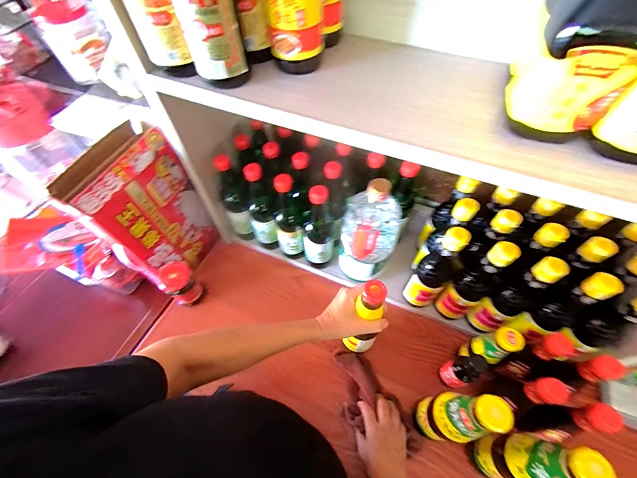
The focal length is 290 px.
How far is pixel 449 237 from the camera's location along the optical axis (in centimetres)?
47.8

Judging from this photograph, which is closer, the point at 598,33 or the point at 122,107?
the point at 598,33

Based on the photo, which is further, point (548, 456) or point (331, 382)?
point (331, 382)

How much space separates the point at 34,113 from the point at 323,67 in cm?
83.4

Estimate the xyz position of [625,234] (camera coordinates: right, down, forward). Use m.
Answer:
(0.534, -0.008, 0.510)

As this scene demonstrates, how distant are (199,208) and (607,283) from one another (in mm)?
799

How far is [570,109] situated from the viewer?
29.3 centimetres

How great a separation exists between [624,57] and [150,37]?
0.51 metres

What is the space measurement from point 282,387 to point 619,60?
676 millimetres

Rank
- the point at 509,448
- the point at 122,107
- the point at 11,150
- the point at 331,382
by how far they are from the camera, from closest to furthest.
1. the point at 509,448
2. the point at 331,382
3. the point at 122,107
4. the point at 11,150

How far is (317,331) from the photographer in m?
0.47

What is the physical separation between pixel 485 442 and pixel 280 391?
38.1cm

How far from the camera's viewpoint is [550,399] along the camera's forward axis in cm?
43.0

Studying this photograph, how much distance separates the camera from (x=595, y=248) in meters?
0.47

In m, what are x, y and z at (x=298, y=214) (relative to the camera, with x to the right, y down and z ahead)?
(-0.043, -0.051, 0.629)

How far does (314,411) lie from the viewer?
0.59m

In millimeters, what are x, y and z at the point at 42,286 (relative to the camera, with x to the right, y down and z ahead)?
(-833, 145, 883)

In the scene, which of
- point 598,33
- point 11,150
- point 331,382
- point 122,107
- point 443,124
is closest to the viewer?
point 598,33

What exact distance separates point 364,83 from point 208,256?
58.3 cm

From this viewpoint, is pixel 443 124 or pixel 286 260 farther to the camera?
pixel 286 260

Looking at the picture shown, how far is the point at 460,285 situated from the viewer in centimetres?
56.7

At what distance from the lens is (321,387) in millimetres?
611

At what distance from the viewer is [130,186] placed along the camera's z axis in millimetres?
537
